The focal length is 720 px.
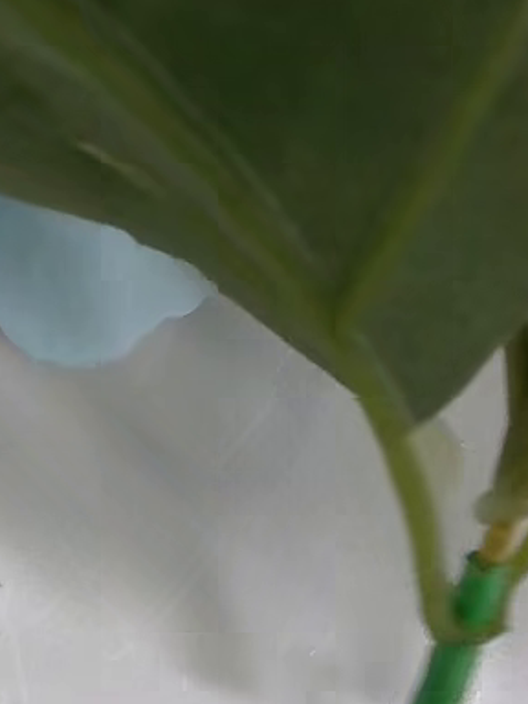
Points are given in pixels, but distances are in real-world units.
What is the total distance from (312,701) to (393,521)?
3.3 cm

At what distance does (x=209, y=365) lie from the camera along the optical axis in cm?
10.7

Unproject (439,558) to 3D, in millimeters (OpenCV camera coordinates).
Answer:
(25, 30, 101)

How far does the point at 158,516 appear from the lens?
0.365 feet

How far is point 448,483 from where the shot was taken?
0.318 ft

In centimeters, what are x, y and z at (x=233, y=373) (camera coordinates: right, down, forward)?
(-0.4, 0.3, 10.7)

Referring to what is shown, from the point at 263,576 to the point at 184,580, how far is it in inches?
0.50

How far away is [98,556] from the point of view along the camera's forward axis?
11.4 centimetres

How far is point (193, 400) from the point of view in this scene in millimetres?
108

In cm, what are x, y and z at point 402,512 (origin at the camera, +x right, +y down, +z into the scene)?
(2.0, 2.3, 10.2)

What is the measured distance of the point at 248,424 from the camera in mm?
107

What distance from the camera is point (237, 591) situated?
111 millimetres

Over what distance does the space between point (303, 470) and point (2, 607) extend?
0.056m

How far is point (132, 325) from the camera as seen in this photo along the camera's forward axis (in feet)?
0.351

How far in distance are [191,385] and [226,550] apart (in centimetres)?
2.6

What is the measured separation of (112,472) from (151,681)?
36 millimetres

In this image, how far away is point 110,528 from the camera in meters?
0.113

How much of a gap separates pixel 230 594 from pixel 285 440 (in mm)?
27
